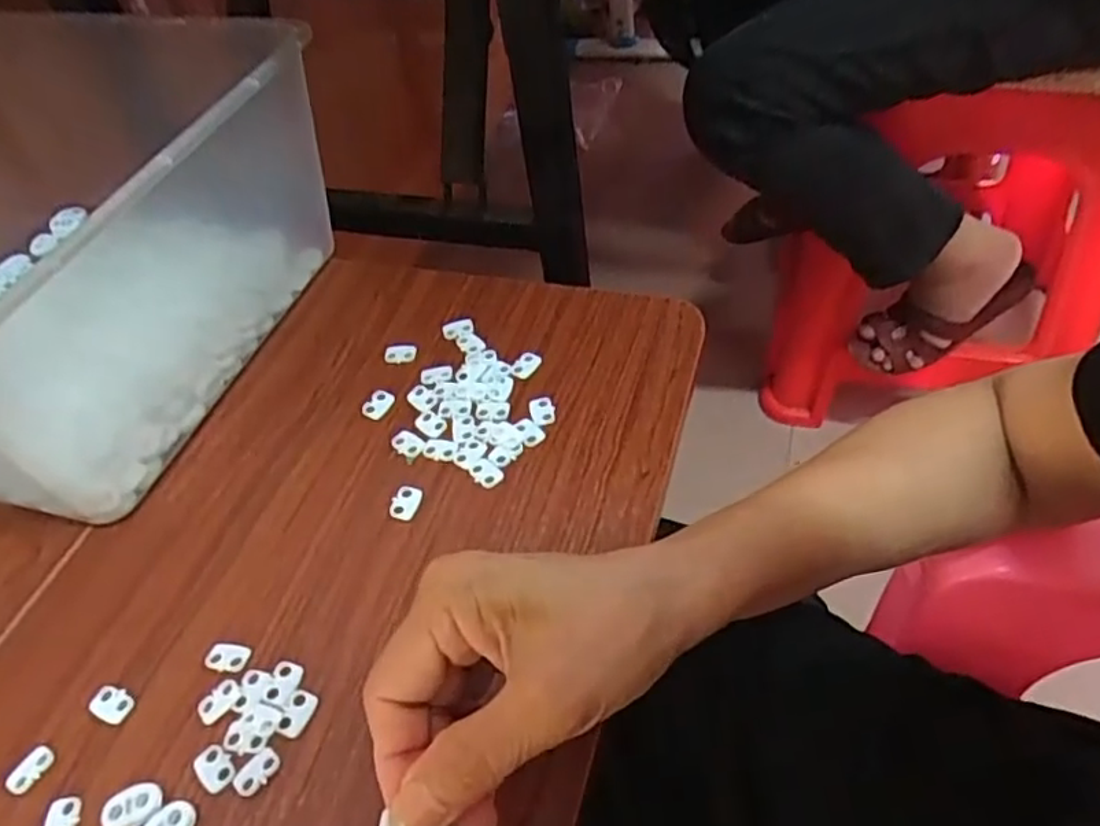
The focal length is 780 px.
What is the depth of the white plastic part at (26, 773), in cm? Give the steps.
Edges: (50, 748), (9, 793)
Real size ≈ 2.6 cm
Size in pixels = √((50 − 9)² + (793 − 748)²) = 61 px
Depth = focal length × real size / size in pixels = 780 × 2.6 / 61 = 33.2 cm
